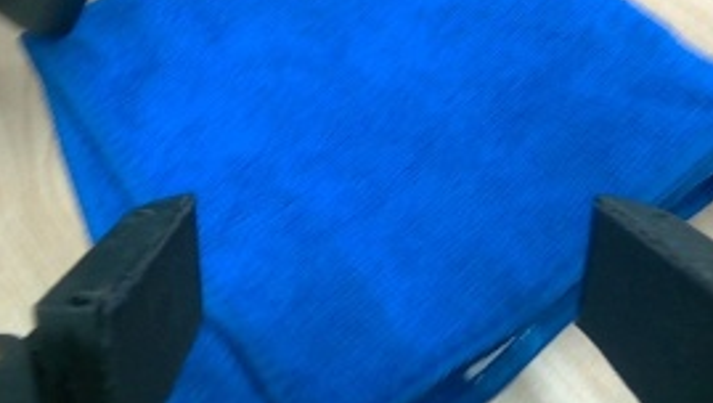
camera to the surface at (94,359) distance pls
A) 6.1 inches
B) 1.5 inches
C) 2.4 inches
D) 3.8 inches
=> C
Tell me the distance from the camera to the surface at (192,80).
A) 6.5 inches
B) 9.3 inches
=> A
Between the surface at (417,147) and the surface at (91,11), how much farther out is the latter?
A) 1.2 inches
B) 6.5 inches
C) 3.7 inches
D) 2.2 inches
=> A
How much farther than the surface at (626,340) is the surface at (504,316) from the camera?
A) 1.6 inches
B) 0.8 inches
=> A
